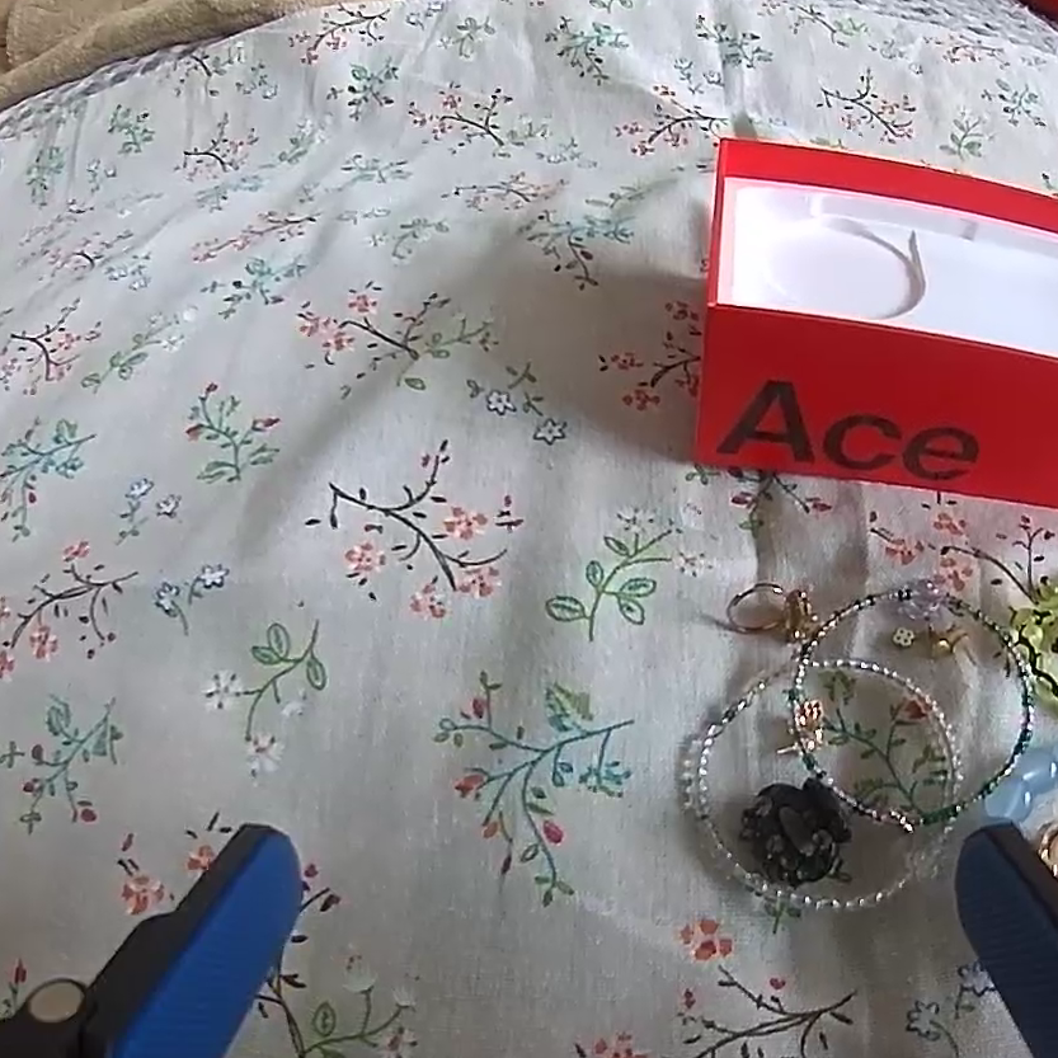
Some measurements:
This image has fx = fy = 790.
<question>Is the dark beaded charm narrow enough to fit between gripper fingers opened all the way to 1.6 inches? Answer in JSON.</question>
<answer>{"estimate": true}</answer>
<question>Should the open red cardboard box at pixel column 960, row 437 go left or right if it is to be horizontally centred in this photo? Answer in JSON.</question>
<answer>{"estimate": "left"}</answer>
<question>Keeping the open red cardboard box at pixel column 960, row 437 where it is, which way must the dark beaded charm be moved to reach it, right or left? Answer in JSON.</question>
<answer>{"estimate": "right"}</answer>
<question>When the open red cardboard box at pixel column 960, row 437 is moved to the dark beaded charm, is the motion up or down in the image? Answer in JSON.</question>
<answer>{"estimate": "down"}</answer>
